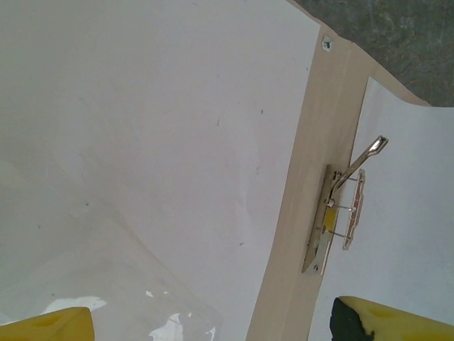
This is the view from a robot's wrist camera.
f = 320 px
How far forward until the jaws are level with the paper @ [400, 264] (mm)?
About 238mm

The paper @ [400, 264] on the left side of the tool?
Nope

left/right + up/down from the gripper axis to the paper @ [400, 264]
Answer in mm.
Right 227mm, down 166mm

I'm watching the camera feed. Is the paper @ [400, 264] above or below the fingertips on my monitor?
Above

